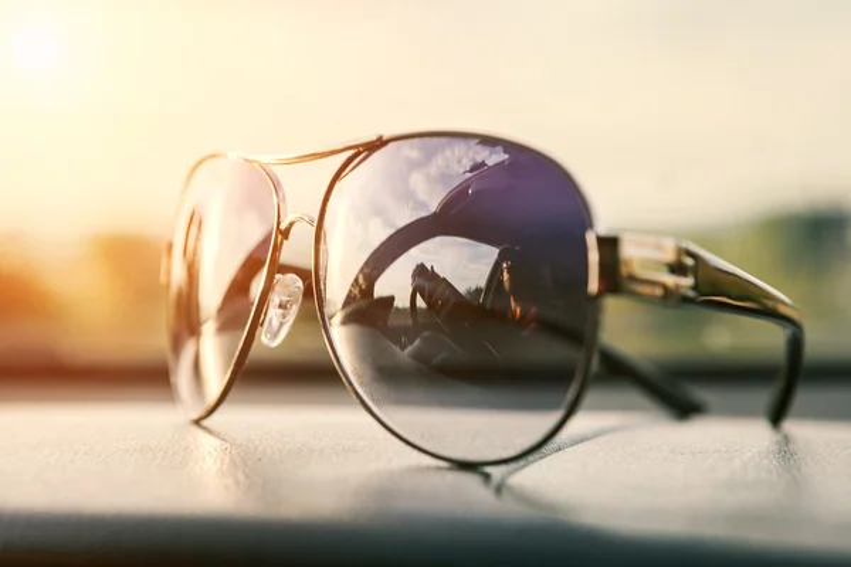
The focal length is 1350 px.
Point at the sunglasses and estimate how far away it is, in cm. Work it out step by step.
Location: (436, 291)
Opposite edges: (163, 262), (799, 330)
Size in the image = √((799 - 163)² + (330 - 262)²) = 640 px
True size ≈ 11.9 cm
Distance from the camera = focal length × true size / size in the image = 1350 × 11.9 / 640 = 25.1 cm
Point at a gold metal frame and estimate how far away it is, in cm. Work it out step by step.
Location: (604, 278)
Opposite edges: (168, 244), (803, 335)
Size in the image = √((803 - 168)² + (335 - 244)²) = 641 px
True size ≈ 11.5 cm
Distance from the camera = focal length × true size / size in the image = 1350 × 11.5 / 641 = 24.2 cm
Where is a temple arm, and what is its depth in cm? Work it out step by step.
Location: (697, 288)
Opposite edges: (592, 234), (802, 350)
Size in the image = √((802 - 592)² + (350 - 234)²) = 240 px
True size ≈ 4.3 cm
Distance from the camera = focal length × true size / size in the image = 1350 × 4.3 / 240 = 24.2 cm
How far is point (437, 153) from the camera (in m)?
0.250
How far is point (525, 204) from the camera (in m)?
0.245
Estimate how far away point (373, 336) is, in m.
0.253
